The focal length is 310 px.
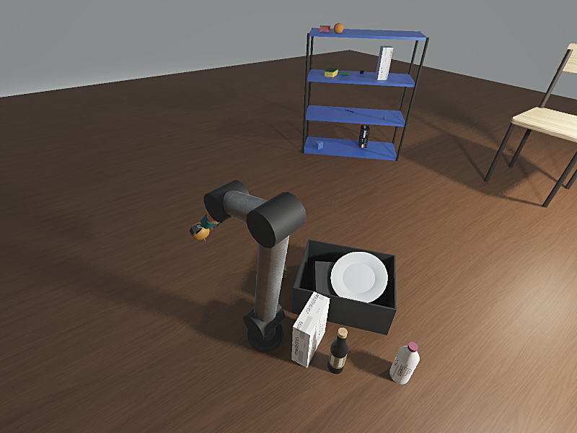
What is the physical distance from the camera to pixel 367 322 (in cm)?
123.2

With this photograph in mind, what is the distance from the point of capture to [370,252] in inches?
54.80

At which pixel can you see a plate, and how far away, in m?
[359, 277], 1.294 m

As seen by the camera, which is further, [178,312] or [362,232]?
[362,232]

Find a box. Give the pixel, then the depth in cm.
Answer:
[309,329], 101.7 cm

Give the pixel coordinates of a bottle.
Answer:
(338, 352)

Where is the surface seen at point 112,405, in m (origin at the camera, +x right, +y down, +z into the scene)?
(-0.596, 0.638, 1.032)

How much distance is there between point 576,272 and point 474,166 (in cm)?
109.8

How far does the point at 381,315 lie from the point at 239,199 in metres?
0.720

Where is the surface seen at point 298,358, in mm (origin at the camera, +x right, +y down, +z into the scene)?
(39, 523, 1127)

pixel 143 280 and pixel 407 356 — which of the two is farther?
pixel 143 280

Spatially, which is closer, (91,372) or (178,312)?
(91,372)

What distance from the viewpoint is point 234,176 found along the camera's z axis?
2233 millimetres

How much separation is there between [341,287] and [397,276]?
37.9 cm

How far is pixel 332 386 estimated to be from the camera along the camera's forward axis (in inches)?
42.85

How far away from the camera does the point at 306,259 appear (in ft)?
4.852

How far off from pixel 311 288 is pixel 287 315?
0.181 meters

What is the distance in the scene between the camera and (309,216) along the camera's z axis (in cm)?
186.3

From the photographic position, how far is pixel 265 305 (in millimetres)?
1021

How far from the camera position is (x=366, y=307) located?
1.178 metres
